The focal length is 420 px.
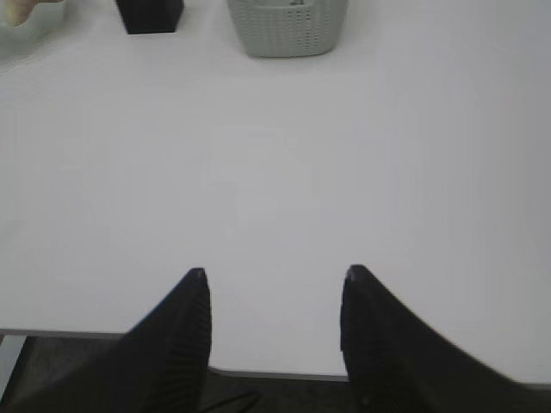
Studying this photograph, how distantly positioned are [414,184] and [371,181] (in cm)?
4.0

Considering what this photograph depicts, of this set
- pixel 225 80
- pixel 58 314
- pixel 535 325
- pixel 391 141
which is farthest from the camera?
pixel 225 80

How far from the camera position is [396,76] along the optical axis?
1.662ft

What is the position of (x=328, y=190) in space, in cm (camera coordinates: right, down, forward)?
(5.0, 0.1, 41.3)

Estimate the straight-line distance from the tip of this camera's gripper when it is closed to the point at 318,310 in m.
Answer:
0.234

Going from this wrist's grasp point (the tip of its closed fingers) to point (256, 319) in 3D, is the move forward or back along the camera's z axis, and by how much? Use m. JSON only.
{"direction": "forward", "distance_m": 0.220}

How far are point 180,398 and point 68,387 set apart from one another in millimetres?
28

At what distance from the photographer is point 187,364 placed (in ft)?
0.306

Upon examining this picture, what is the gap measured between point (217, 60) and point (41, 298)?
0.349 meters

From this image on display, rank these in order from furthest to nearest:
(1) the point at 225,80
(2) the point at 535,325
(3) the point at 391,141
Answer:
(1) the point at 225,80, (3) the point at 391,141, (2) the point at 535,325

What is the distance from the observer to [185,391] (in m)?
0.093

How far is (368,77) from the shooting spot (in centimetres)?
51.0

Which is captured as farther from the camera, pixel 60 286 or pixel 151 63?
pixel 151 63

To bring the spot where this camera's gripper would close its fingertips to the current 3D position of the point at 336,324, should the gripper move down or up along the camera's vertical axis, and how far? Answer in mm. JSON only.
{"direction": "down", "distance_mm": 81}

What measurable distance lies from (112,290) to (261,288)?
131 millimetres

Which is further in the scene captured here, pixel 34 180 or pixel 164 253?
pixel 34 180

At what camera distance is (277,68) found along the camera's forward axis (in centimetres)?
53.7

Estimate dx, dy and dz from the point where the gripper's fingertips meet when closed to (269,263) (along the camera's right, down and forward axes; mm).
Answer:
(-6, 39, 249)

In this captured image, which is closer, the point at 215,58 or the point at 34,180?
the point at 34,180

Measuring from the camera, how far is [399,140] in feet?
1.457

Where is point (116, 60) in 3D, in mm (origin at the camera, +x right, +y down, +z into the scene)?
(-219, -176, 579)

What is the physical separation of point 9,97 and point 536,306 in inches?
24.60

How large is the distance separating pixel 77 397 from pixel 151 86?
1.702 feet

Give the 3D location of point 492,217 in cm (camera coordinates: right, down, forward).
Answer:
(19.1, 2.4, 37.9)

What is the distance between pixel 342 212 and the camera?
1.297ft

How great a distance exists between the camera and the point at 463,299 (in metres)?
0.336

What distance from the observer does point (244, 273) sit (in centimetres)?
36.8
